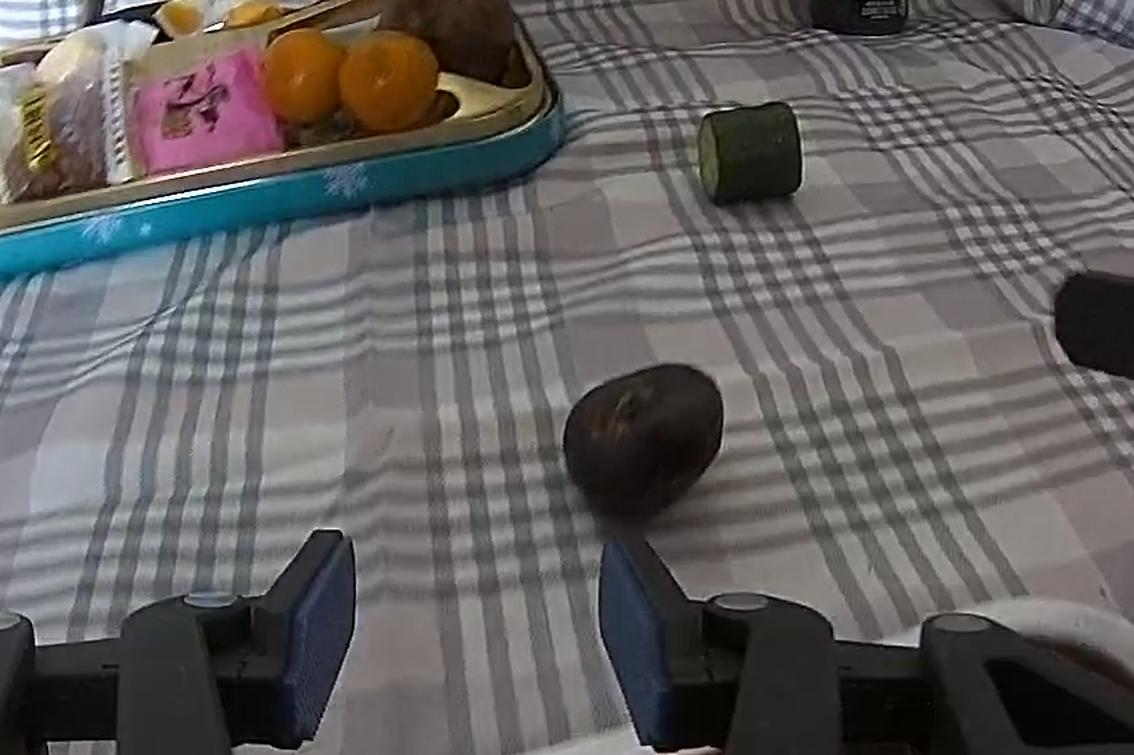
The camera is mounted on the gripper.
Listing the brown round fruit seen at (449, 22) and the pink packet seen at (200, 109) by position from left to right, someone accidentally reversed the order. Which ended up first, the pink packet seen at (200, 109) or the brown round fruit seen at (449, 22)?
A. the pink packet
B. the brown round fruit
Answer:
B. the brown round fruit
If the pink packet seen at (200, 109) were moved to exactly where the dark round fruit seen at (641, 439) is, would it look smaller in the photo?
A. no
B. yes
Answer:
A. no
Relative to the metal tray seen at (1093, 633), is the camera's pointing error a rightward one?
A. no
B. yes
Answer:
A. no
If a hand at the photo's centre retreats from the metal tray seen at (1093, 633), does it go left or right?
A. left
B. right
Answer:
A. left
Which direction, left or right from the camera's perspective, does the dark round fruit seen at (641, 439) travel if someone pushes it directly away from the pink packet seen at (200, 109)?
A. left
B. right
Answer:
B. right
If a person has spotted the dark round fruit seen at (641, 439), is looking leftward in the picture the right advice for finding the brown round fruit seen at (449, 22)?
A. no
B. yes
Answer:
B. yes
